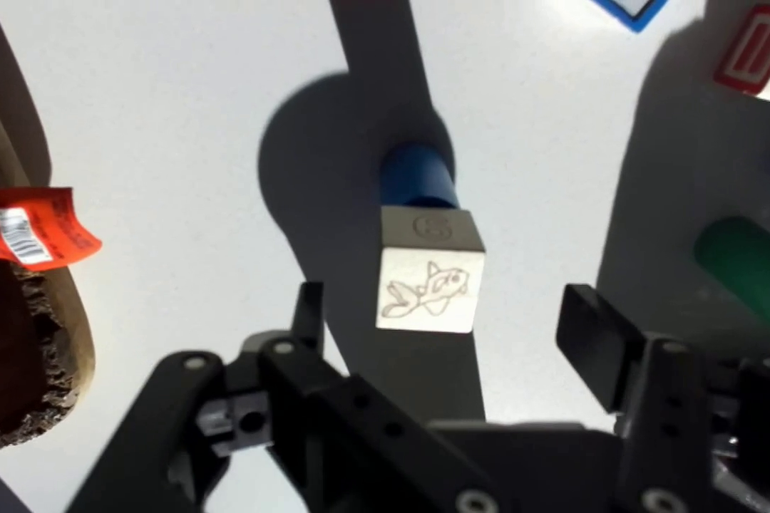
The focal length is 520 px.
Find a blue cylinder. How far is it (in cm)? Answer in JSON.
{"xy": [415, 182], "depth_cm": 18.9}
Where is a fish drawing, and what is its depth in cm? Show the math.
Pixel: (430, 296)
Endpoints: (387, 290), (467, 287)
Apparent span = sqrt((467 - 387)^2 + (290 - 287)^2) = 80 px
Real span: about 2.4 cm
Distance = focal length * real span / apparent span = 520 * 2.4 / 80 = 15.6 cm
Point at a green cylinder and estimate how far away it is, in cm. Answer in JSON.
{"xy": [744, 255], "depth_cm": 22.1}
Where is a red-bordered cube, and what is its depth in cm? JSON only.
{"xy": [757, 70], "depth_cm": 18.8}
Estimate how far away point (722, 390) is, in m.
0.112
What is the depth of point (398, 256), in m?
0.153
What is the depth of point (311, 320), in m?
0.135
